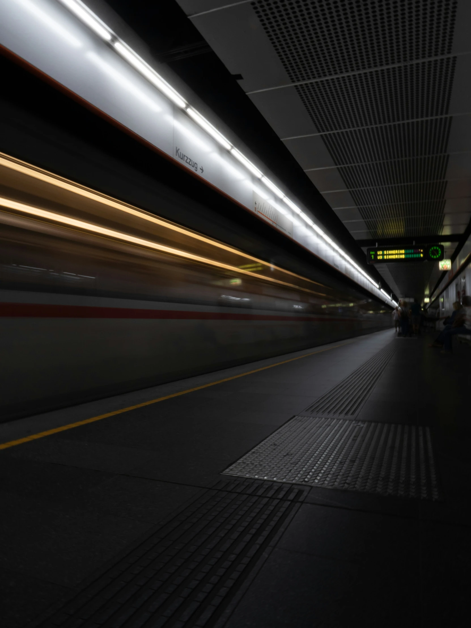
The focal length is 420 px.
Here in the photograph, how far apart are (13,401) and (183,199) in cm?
397

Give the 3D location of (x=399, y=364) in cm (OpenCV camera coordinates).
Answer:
(328, 102, 849)

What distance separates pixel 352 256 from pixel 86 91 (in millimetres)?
18548

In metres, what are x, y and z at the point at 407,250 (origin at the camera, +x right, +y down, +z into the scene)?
(6.28, -2.34, 15.48)

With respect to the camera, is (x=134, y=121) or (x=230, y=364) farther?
(x=230, y=364)

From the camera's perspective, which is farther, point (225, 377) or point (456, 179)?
point (456, 179)

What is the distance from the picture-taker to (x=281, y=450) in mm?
3064

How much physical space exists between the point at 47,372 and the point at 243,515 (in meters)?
2.69

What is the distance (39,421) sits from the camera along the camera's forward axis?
12.4 ft

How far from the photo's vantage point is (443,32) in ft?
14.8

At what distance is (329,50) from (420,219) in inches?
382

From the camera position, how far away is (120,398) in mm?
4930

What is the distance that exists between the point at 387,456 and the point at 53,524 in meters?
2.13

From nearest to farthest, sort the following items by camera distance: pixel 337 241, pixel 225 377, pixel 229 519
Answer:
pixel 229 519
pixel 225 377
pixel 337 241

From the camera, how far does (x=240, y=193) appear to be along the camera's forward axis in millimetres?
8219

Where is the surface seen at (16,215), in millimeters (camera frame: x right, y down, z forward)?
(-1951, -880, 3775)

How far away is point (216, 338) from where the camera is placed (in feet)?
24.2

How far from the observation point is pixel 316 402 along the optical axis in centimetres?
482

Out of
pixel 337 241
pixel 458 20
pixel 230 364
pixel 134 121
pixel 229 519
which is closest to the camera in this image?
pixel 229 519

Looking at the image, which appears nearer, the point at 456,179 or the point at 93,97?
the point at 93,97

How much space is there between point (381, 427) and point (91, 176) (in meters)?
3.91

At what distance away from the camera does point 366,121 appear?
6.66 m

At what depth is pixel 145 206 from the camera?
555 centimetres
